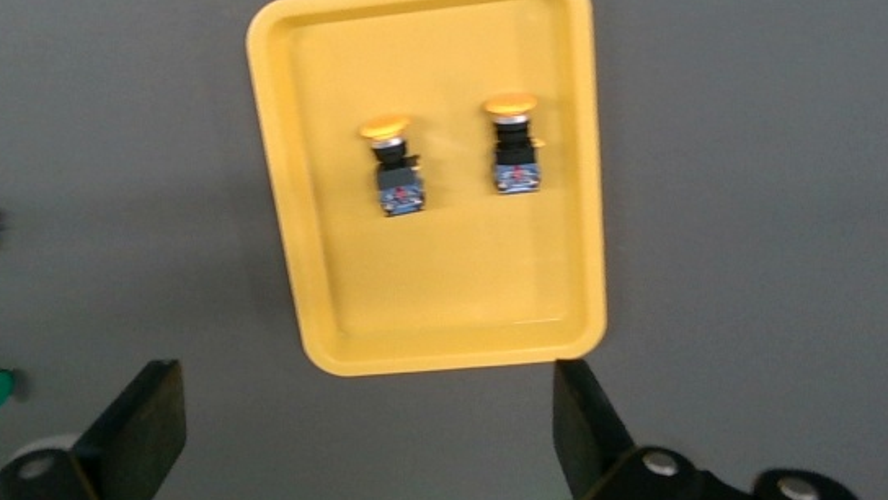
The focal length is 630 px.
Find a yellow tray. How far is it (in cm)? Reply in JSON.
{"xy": [485, 278], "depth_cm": 56.8}
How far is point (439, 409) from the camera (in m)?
0.610
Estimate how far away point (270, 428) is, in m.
0.630
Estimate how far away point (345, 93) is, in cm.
53.1
